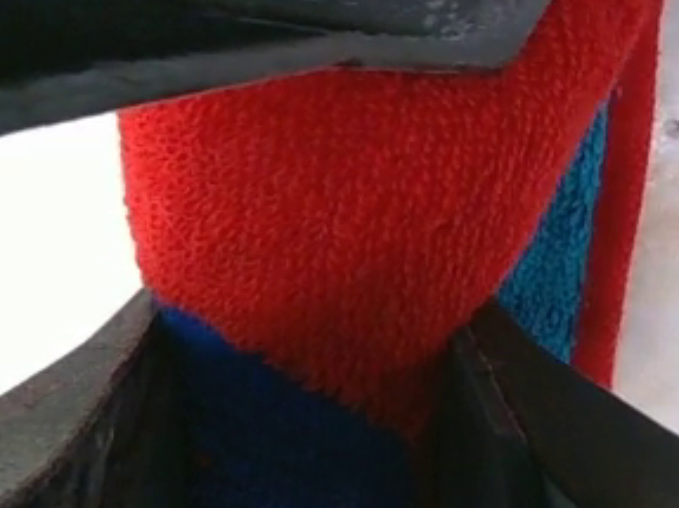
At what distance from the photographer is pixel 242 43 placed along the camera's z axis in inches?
2.92

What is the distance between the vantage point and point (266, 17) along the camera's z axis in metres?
0.076

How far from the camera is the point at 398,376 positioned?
0.119 meters

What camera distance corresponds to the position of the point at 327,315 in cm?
11.4

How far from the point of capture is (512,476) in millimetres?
82

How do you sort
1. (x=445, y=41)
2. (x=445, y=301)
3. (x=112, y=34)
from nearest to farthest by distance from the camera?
(x=112, y=34), (x=445, y=41), (x=445, y=301)

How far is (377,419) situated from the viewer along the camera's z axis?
0.396 ft

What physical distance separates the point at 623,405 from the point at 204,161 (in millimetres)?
48

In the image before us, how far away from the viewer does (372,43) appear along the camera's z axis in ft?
0.283

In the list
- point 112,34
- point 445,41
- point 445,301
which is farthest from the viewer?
point 445,301

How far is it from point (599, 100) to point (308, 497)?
2.28 inches

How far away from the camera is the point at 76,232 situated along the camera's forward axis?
0.542ft

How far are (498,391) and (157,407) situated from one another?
3.5 centimetres

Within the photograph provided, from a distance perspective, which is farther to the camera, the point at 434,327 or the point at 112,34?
the point at 434,327

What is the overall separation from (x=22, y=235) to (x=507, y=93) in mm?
92

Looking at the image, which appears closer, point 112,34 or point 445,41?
point 112,34

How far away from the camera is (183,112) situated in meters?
0.107

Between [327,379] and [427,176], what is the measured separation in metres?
0.026

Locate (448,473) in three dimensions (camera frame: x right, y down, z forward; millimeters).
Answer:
(12, 25, 120)

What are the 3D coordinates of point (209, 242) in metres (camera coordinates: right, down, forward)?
(-0.014, -0.001, 0.112)

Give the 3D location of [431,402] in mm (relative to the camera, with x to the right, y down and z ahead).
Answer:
(11, 17, 121)
